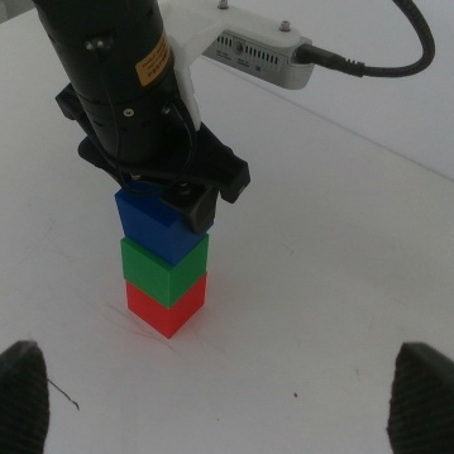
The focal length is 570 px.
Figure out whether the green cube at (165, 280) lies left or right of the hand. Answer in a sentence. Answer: To bring the tool in line with the green cube at (165, 280), nudge it left.
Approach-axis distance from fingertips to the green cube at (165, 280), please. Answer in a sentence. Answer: The forward distance from the fingertips along the tool axis to the green cube at (165, 280) is 300 millimeters.
